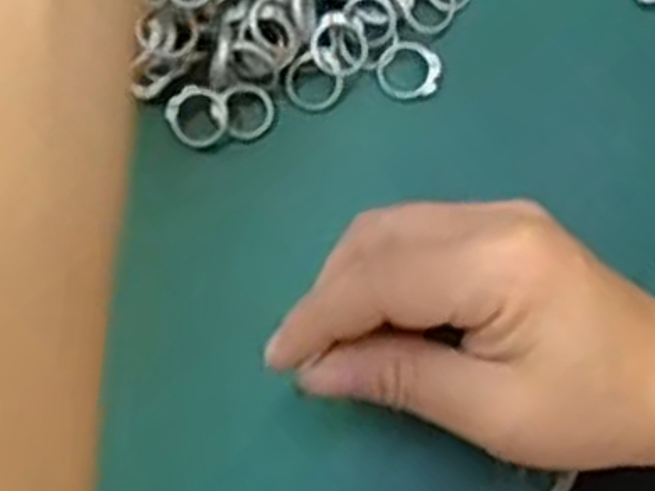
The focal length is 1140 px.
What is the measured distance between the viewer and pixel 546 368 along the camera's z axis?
0.306 meters

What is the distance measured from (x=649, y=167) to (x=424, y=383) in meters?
0.127

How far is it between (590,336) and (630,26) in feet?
0.485

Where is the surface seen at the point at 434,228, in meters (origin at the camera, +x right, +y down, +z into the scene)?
(0.030, -0.005, 0.320)

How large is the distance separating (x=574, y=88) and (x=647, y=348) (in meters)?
0.122

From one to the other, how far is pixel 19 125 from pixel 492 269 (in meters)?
0.144

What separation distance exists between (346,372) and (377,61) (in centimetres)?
12.6

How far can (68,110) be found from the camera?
20.6 centimetres

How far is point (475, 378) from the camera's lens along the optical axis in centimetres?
31.4

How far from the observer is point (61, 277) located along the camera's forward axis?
8.15 inches

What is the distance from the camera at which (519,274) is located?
0.300m

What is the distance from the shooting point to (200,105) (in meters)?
0.397

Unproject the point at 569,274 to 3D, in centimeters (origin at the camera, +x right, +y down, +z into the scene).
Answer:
(6.6, 0.8, 30.5)

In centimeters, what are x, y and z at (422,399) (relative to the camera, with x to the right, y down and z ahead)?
(2.7, 4.3, 32.2)

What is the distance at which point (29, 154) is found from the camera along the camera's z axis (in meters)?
0.199

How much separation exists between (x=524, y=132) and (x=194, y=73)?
117 mm

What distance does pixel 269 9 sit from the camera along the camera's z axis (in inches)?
15.20

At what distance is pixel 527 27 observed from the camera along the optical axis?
0.403 m
